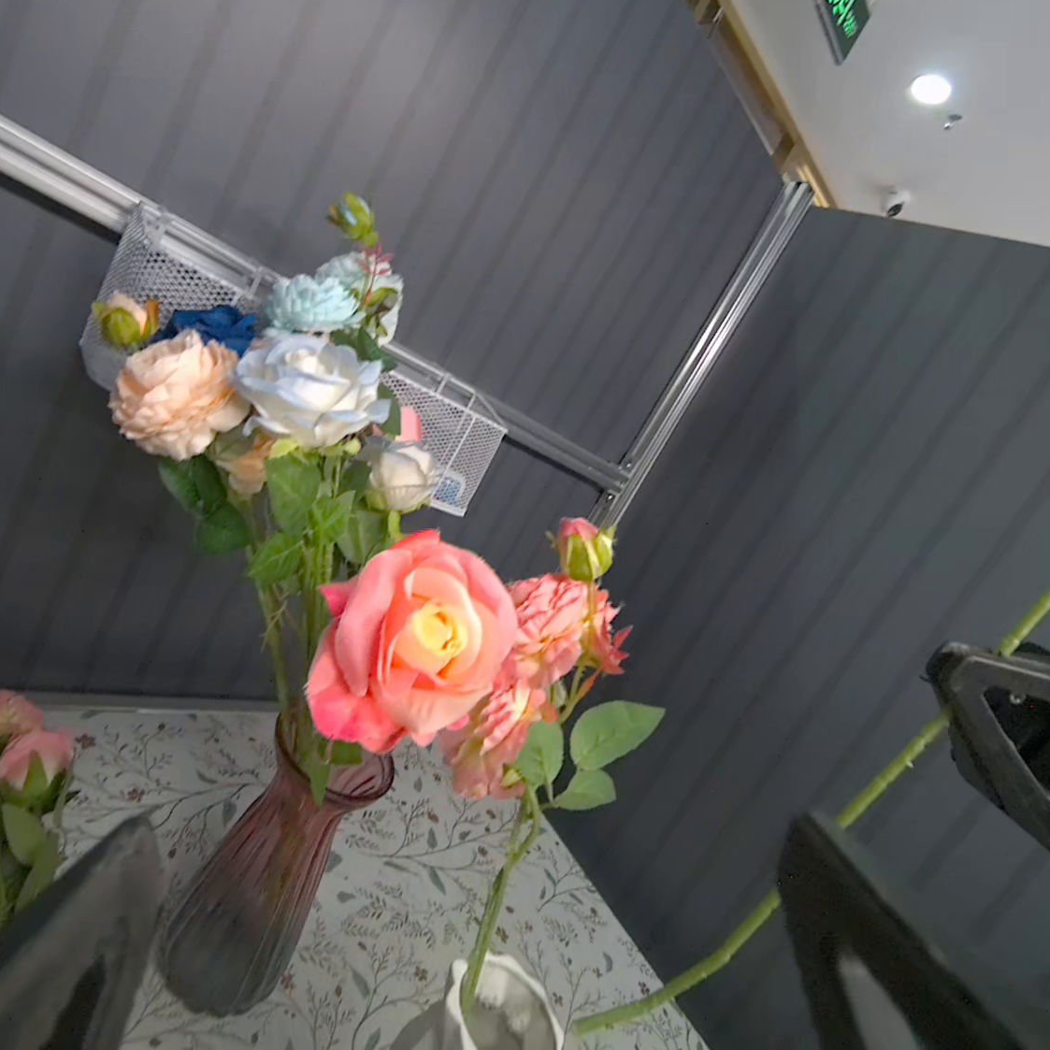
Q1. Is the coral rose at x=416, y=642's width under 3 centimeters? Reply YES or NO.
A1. NO.

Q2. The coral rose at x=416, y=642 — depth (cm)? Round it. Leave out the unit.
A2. 24

